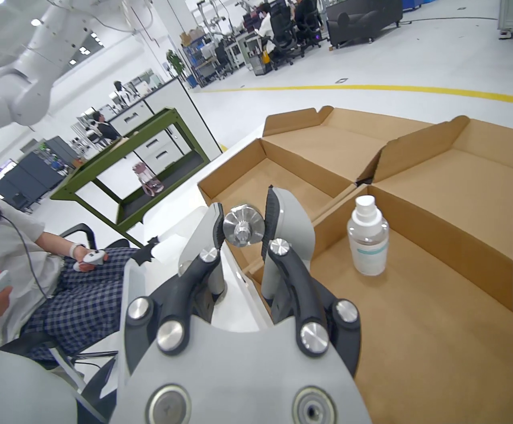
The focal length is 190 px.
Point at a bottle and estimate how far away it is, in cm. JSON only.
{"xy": [368, 241], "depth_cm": 19.1}
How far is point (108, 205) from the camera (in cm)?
280.9
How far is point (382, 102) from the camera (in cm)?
152.3
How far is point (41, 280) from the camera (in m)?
0.60
